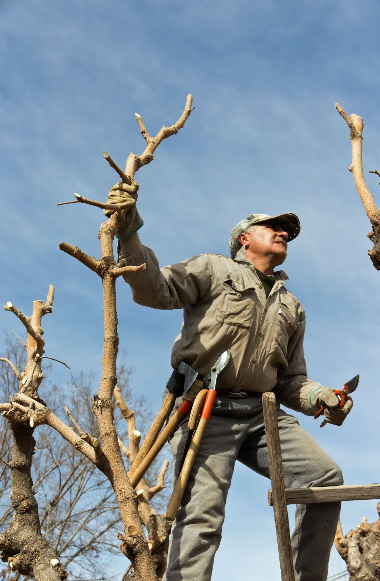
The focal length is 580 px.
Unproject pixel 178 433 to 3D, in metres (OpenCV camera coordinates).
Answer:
(-0.07, 0.92, 3.74)

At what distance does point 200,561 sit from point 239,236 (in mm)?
2395

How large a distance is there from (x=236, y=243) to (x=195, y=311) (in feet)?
3.08

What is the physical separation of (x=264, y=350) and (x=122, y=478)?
4.31 feet

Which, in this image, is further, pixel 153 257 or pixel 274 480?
pixel 153 257

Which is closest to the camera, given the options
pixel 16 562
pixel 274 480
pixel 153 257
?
pixel 274 480

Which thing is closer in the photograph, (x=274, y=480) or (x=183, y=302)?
(x=274, y=480)

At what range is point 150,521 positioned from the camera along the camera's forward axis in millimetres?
5484

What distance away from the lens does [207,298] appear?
3.98 meters

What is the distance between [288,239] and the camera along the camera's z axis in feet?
15.1

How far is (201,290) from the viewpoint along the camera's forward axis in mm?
3971

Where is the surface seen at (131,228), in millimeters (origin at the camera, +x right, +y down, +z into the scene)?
(-350, -370, 3473)

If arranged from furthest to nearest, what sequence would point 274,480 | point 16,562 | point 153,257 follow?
point 16,562
point 153,257
point 274,480

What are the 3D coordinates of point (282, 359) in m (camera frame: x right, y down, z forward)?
(0.64, 0.48, 4.02)

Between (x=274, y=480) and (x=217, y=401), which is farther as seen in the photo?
(x=217, y=401)

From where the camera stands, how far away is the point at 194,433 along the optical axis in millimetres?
3582

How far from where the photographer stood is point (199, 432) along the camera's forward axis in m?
3.52

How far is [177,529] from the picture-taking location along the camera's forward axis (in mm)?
3348

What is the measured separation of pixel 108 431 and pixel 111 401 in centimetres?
16

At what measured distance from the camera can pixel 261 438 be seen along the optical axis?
3.84m

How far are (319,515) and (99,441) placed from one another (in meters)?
1.54

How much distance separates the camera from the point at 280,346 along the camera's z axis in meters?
4.02

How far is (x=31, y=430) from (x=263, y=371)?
2.27m
